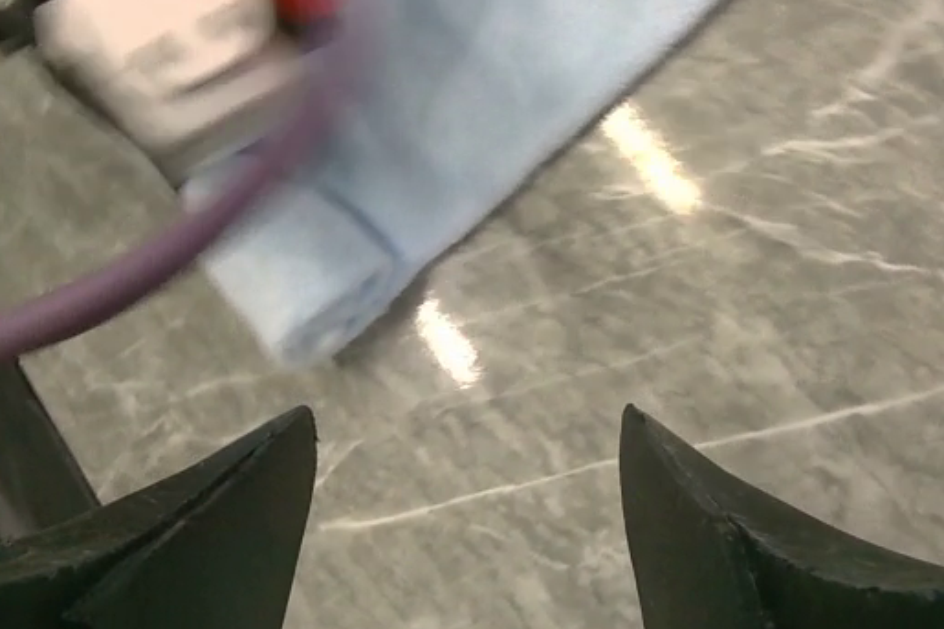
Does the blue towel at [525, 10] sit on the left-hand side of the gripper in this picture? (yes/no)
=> no
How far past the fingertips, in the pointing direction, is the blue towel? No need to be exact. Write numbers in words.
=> two hundred twenty-seven millimetres
